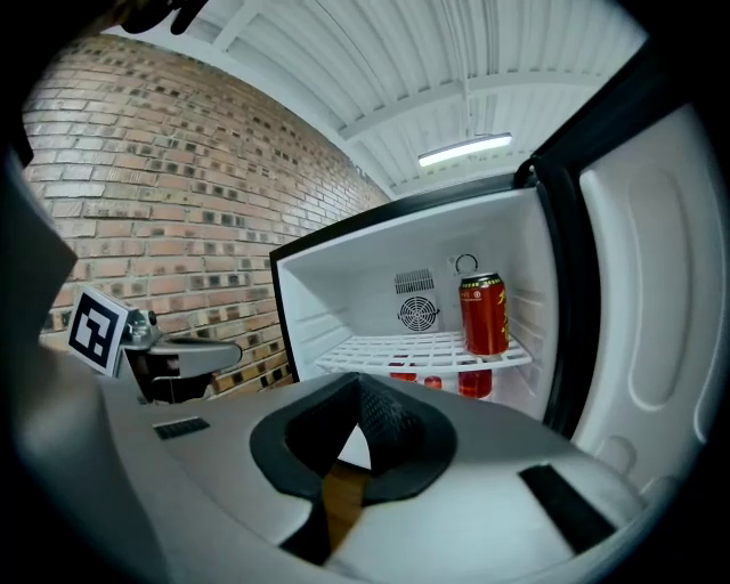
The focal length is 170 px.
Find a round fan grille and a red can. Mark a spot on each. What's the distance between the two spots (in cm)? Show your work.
Round fan grille: pixel (419, 313), depth ≈ 37.0 cm
Red can: pixel (484, 315), depth ≈ 19.7 cm
Gap in the image plane ≈ 4.0 cm
Depth gap = 37.0 - 19.7 = 17.3 cm
Total distance = √(gap in the image plane² + depth gap²) = √(4.0² + 17.3²) = 17.8 cm
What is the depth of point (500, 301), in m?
0.188
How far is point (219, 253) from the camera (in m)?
0.503
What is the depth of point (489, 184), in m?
0.140
